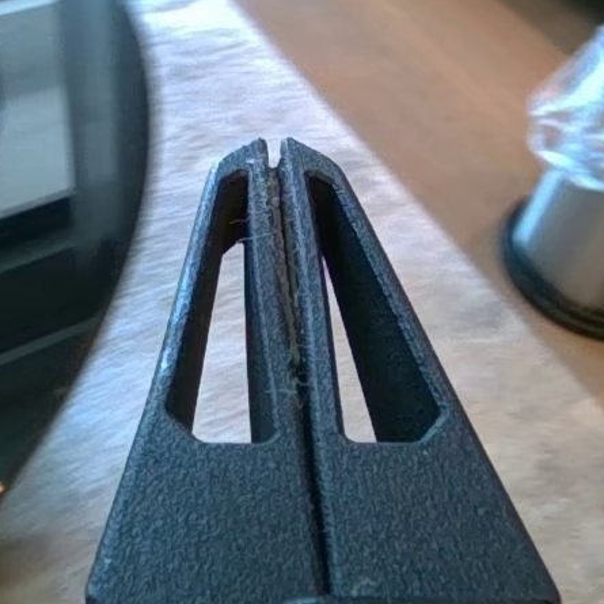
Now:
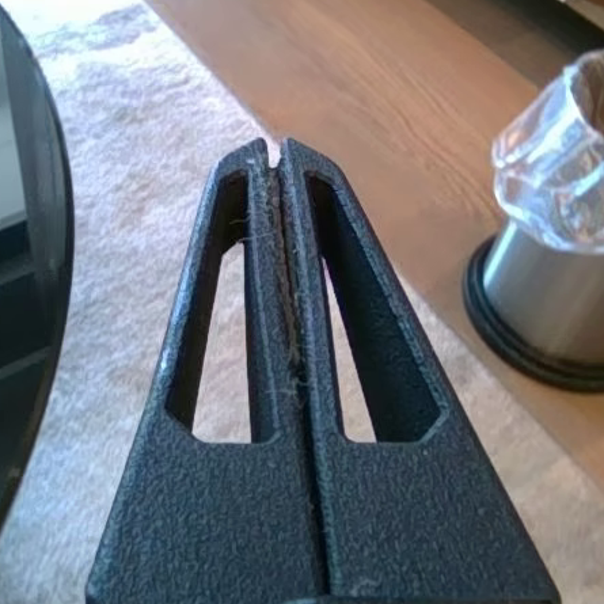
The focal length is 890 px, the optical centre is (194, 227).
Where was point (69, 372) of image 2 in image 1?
[125, 298]
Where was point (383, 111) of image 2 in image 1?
[426, 80]
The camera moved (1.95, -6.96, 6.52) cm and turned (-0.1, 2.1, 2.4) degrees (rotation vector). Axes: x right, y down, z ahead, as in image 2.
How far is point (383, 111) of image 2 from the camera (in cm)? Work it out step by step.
Same point in image 1: (426, 80)
Lens distortion: small
Corrected for the turn = (426, 80) rotated by (0.1, -2.1, -2.4) degrees = (385, 71)
Shift in y = 71 - 111 = -40 px
Pixels from centre = 71 - 227 = -156 px
Depth = (focal length * move down - pixels from centre * move ahead) / shift = (890 * (-6.96) - (-156) * 6.52) / (-40) = (-6194.4 - (-1017.12)) / (-40) = -5177.28 / (-40) = 129.4 cm
